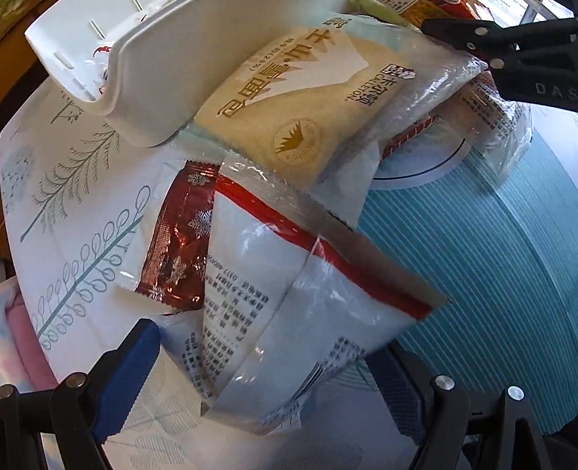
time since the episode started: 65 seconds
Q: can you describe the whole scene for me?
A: several crinkly packets lie on a surface covered by a white leaf-print cloth and a teal ribbed mat. a silver wrapper with a red stripe is up front by the dark gripper fingers, with a dark red sachet and a yellowish packet behind it. part of a white container shows near the top.
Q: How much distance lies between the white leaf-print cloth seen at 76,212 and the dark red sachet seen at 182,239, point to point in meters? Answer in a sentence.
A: The segment joining the white leaf-print cloth seen at 76,212 and the dark red sachet seen at 182,239 has a length of 0.102 m.
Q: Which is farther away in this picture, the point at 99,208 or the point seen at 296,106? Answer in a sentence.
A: Given the point at 99,208 and the point seen at 296,106, the farther one from the lens is the point at 99,208.
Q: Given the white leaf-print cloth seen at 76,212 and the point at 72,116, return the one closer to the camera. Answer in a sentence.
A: The white leaf-print cloth seen at 76,212 and the point at 72,116 differ in depth, and the closer of them is the white leaf-print cloth seen at 76,212.
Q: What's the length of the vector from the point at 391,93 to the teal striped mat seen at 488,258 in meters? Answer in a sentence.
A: Taking depth into account, the point at 391,93 and the teal striped mat seen at 488,258 are 0.109 m apart.
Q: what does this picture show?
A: a close-up of a shiny silver wrapper with a red stripe near dark gripper fingers, with other packets and a white container behind it.
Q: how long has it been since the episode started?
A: 65 seconds
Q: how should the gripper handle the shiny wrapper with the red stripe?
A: grip it gently by its sides so the thin, crinkly wrapper doesn't tear or get crushed.
